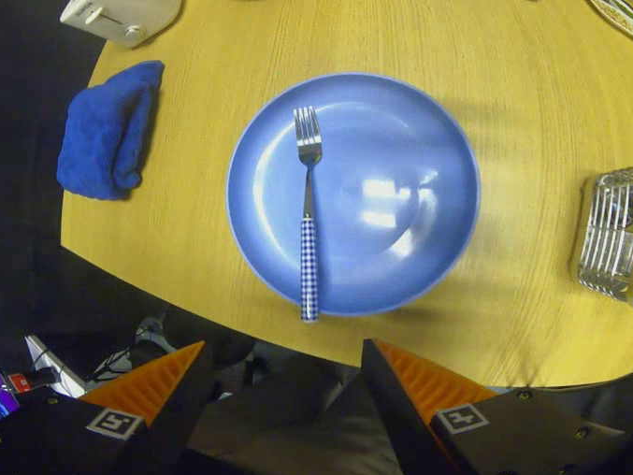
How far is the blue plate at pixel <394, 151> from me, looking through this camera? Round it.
I'd say 23 centimetres.

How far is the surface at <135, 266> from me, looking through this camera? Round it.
I'd say 34 centimetres.

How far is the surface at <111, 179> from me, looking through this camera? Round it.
I'd say 28 centimetres.

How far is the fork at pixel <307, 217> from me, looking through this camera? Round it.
I'd say 25 centimetres.

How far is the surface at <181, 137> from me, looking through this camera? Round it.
I'd say 30 centimetres.

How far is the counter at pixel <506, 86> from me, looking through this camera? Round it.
I'd say 20 centimetres.

